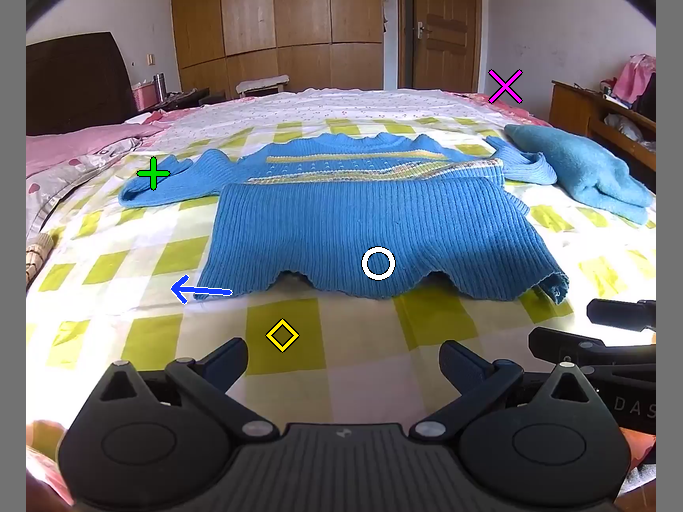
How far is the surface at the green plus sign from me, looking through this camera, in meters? I'd estimate 0.387 metres.
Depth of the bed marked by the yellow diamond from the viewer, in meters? Somewhere near 0.208 metres.
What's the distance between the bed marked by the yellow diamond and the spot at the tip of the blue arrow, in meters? approx 0.126 metres
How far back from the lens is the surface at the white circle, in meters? Around 0.250 metres.
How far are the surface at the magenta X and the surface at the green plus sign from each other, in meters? It comes to 3.184 metres.
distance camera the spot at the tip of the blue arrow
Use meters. I'd estimate 0.245 metres.
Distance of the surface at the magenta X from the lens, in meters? The depth is 2.198 metres.
